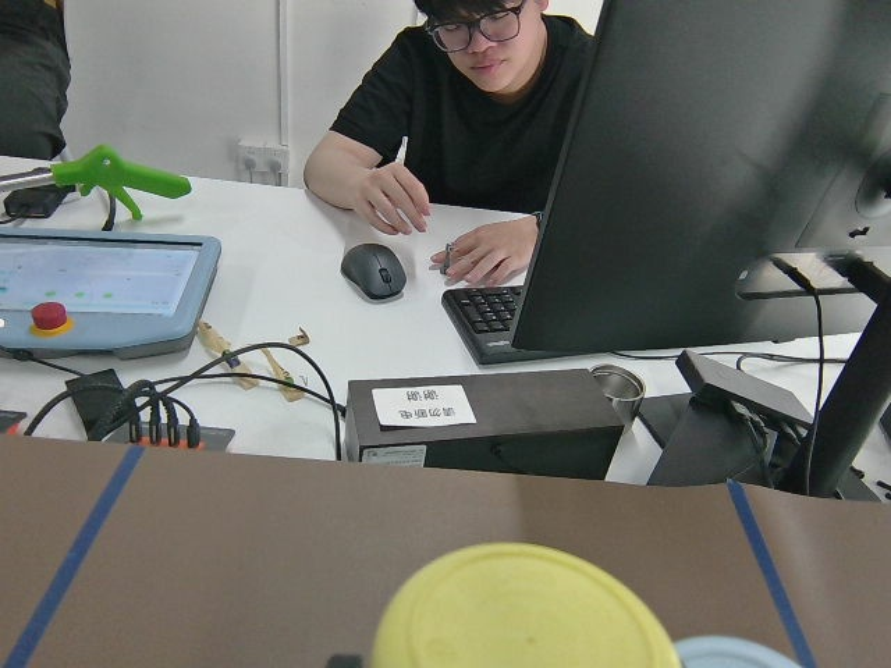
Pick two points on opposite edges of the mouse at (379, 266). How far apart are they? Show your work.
True span ≈ 6.6 cm
Opposite edges: (356, 287), (395, 254)
Apparent span = √((395 − 356)² + (287 − 254)²) = 51 px
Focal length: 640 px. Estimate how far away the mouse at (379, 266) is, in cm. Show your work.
Depth = focal length × true span ÷ apparent span = 640 × 6.6 ÷ 51 = 82.8 cm
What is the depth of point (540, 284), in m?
0.462
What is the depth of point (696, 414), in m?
0.612
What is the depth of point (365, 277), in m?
0.792
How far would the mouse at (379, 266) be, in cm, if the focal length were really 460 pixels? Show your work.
Depth = focal length × true span ÷ apparent span = 460 × 6.6 ÷ 51 = 59.5 cm
